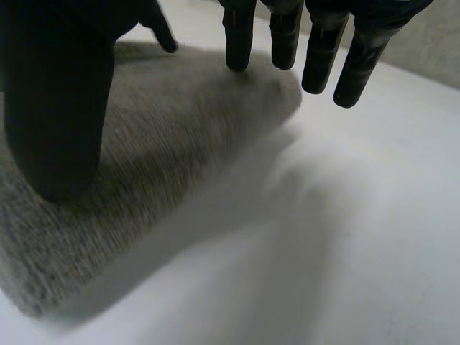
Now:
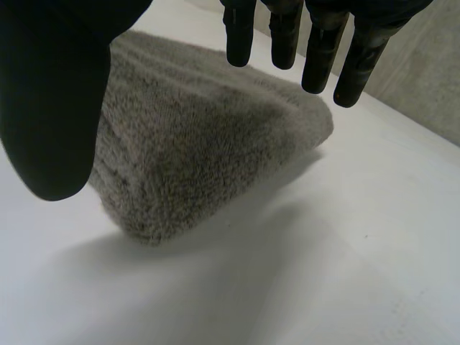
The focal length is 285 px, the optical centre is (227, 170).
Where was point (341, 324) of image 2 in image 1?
out of view
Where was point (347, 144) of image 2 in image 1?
[326, 117]
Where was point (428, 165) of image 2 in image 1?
[424, 121]
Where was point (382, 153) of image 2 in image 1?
[369, 118]
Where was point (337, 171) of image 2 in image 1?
[314, 154]
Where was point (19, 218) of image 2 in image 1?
out of view
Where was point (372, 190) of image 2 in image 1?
[358, 167]
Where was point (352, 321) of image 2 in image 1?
out of view
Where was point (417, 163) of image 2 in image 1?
[411, 121]
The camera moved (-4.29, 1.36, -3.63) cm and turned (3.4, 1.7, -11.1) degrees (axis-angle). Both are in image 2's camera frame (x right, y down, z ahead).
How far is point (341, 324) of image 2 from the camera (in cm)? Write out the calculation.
Same point in image 1: out of view, so can't triangulate
Depth by eye: about 16.0 cm
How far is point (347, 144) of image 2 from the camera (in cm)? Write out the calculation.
Same point in image 1: (326, 117)
Lens distortion: small
With the camera's turn undone = (326, 117) rotated by (-3.4, -1.7, 11.1) degrees = (323, 153)
Parallax in x = 323 - 347 = -24 px
Pixels from centre = 323 - 227 = 96 px
Depth = (focal length * move right - pixels from centre * move ahead) / parallax = (285 * (-4.29) - 96 * (-3.63)) / (-24) = (-1222.65 - (-348.48)) / (-24) = -874.17 / (-24) = 36.4 cm
